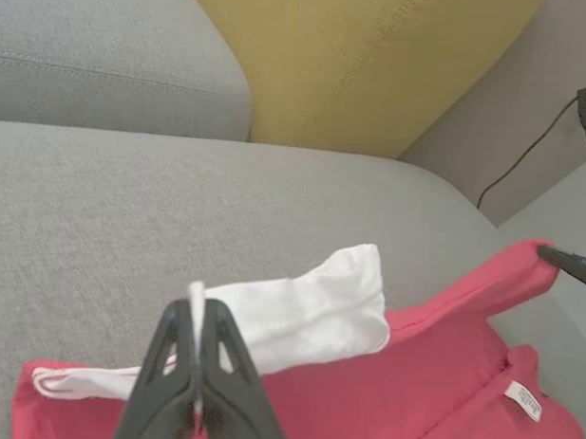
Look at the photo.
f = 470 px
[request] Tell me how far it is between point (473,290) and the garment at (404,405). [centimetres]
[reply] 10.6cm
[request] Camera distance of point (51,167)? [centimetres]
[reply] 29.4cm
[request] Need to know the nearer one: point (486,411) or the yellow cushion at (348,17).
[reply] Point (486,411)
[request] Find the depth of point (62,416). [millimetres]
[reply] 178mm
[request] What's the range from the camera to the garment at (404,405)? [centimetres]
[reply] 32.4cm
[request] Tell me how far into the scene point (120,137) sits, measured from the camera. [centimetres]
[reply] 36.9cm
